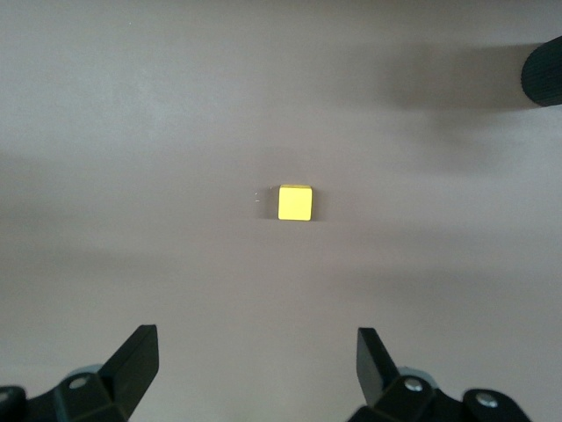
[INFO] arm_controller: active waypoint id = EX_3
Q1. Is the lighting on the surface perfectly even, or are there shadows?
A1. There are soft shadows.

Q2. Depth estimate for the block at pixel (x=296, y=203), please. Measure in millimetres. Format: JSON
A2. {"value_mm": 509}

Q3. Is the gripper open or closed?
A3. Open.

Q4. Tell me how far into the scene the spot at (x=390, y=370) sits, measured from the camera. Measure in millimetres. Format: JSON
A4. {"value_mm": 115}

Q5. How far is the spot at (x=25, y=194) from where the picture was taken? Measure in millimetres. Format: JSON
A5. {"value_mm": 585}

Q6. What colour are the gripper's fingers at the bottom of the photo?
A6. The gripper's fingers are black.

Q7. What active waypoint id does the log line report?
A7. The log line reports the active waypoint id as EX_3.

